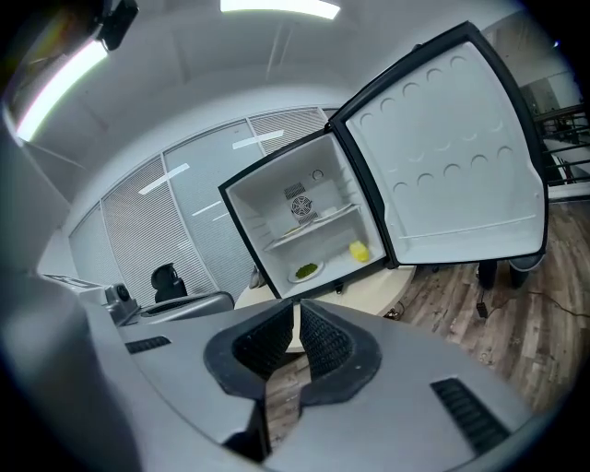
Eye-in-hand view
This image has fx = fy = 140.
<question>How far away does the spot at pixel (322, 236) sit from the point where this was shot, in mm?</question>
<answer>About 608 millimetres.</answer>
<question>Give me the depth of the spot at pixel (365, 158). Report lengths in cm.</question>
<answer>The camera is 29.4 centimetres from the spot at pixel (365, 158).</answer>
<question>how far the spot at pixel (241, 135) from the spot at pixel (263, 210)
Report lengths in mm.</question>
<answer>My estimate is 1441 millimetres.</answer>
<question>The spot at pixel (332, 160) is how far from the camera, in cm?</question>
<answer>Roughly 44.7 centimetres from the viewpoint.</answer>
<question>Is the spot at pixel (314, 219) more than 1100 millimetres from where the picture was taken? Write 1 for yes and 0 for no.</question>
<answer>0</answer>
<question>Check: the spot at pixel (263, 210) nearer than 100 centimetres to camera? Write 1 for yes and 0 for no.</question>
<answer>1</answer>
